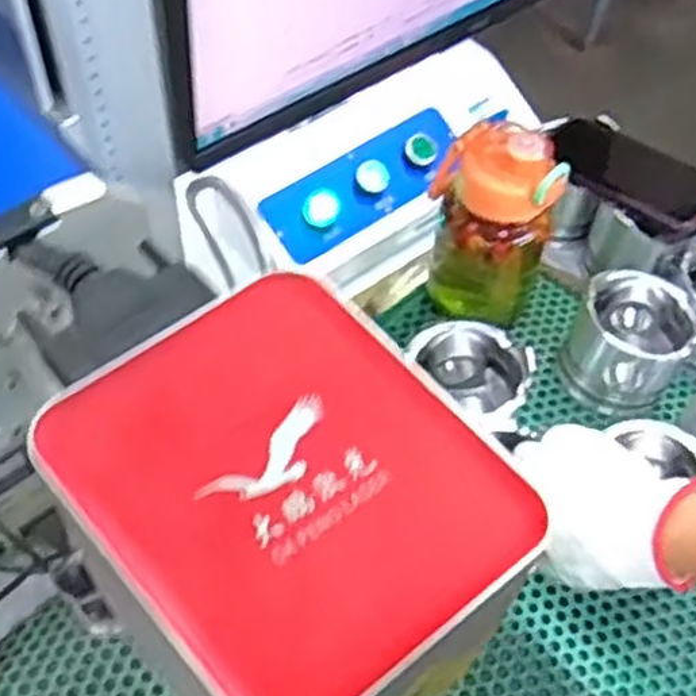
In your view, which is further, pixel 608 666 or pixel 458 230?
pixel 458 230

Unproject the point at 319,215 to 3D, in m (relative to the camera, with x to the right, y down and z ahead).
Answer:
(-0.025, -0.116, 0.840)

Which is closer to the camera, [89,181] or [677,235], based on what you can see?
[89,181]

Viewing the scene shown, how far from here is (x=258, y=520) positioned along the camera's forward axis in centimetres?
24.0

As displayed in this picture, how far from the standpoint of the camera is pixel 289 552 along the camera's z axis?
0.24m

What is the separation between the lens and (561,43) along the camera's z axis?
242.2 cm

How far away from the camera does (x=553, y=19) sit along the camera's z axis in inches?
93.73

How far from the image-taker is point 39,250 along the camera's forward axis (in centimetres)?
31.5

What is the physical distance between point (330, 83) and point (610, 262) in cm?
35.2

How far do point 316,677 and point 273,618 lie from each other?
18mm

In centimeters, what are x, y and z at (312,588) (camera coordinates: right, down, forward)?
(-0.9, 6.2, 23.3)

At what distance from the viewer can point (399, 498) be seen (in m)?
0.25

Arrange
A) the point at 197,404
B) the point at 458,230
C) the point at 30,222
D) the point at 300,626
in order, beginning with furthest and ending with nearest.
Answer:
the point at 458,230 > the point at 30,222 > the point at 197,404 > the point at 300,626

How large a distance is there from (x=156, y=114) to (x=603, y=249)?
46.0cm

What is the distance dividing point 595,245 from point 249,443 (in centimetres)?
65.5

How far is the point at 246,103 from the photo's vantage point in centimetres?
57.4

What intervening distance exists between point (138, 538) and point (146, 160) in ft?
1.15

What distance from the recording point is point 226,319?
0.896 feet

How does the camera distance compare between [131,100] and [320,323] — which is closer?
[320,323]

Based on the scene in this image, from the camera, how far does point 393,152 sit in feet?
2.88

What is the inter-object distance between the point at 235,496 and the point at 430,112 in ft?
2.37

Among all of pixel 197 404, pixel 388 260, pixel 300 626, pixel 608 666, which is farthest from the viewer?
pixel 388 260

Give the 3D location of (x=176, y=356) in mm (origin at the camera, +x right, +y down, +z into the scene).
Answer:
(-49, 3, 267)
